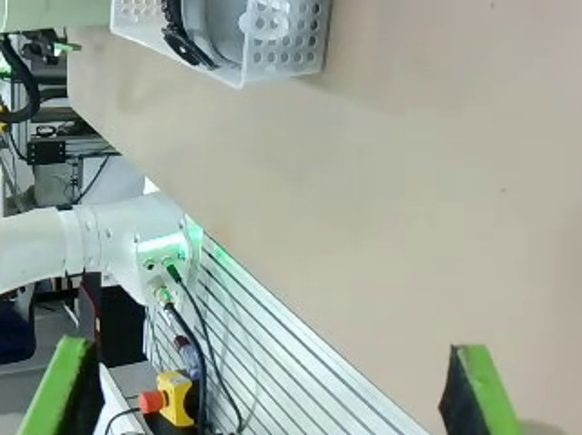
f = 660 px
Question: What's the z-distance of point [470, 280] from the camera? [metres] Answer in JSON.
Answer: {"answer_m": 0.388}

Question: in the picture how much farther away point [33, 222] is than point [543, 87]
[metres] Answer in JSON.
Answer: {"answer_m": 0.591}

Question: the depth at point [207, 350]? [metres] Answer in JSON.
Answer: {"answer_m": 1.012}

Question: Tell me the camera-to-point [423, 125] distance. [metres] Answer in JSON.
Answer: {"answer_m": 0.403}

